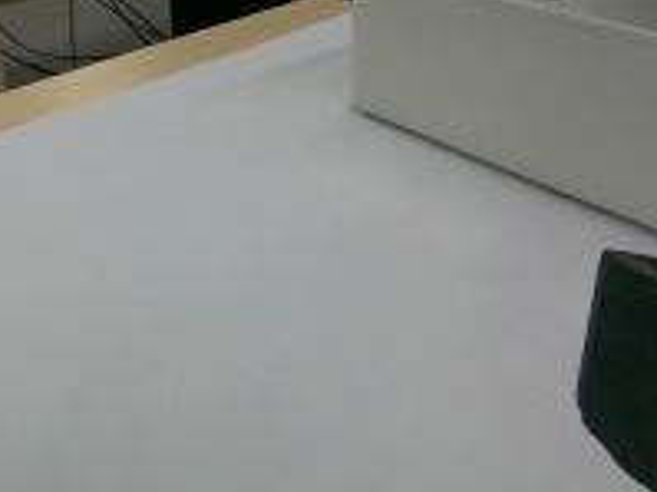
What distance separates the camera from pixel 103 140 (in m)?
0.421

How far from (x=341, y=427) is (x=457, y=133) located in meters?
0.217

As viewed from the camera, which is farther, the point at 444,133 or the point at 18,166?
the point at 444,133

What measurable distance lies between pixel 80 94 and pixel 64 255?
223 millimetres

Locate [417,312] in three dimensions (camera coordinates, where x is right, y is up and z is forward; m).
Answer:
(0.036, -0.028, 0.320)

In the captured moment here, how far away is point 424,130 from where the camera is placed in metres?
0.439

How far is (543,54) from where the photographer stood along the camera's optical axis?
37.2cm

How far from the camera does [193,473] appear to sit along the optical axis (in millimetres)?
239

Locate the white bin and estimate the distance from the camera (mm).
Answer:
(625, 110), 360 mm

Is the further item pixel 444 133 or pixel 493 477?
pixel 444 133

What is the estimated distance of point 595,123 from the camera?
37.2 cm

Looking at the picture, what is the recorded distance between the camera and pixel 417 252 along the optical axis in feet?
1.170

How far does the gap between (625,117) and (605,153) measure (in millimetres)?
21

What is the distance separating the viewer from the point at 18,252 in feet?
1.062

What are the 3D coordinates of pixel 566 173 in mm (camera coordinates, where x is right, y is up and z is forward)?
(119, 38, 394)

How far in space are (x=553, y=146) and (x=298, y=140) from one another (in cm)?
14.1

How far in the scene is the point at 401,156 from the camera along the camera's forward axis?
0.433 metres

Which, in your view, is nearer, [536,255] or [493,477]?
[493,477]
